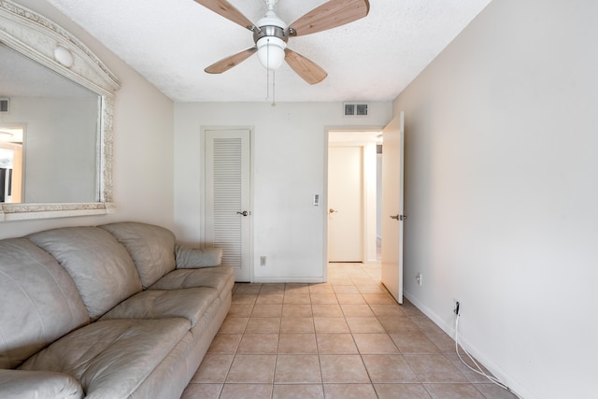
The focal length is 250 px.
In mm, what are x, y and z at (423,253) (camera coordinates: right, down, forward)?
(1250, 543, 2492)

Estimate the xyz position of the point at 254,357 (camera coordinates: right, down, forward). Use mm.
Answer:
(-315, 1120, 1765)

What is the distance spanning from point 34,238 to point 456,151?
290 cm

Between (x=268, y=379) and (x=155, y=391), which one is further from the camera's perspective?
(x=268, y=379)

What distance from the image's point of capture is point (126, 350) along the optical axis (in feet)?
3.58

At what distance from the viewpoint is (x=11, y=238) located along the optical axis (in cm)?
136

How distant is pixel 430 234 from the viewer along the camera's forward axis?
2375 mm

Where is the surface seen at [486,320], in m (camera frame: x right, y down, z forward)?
(1.24, 0.81, 1.65)

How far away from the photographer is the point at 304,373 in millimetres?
1612

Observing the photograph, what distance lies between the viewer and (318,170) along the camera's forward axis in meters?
3.32

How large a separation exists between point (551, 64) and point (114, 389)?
2387 millimetres

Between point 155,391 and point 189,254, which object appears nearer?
point 155,391

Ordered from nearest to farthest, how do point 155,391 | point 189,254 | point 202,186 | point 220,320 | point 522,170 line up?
1. point 155,391
2. point 522,170
3. point 220,320
4. point 189,254
5. point 202,186

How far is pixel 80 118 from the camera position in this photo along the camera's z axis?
6.07ft

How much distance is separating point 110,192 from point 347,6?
227cm

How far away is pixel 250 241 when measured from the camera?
3.32 metres

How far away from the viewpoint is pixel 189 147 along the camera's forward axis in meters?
3.33

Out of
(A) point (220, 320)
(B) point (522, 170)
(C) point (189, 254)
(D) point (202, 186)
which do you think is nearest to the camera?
(B) point (522, 170)

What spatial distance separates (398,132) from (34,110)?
2882 millimetres

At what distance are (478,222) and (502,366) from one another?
0.89m

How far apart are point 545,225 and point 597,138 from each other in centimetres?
45

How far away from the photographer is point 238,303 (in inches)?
105
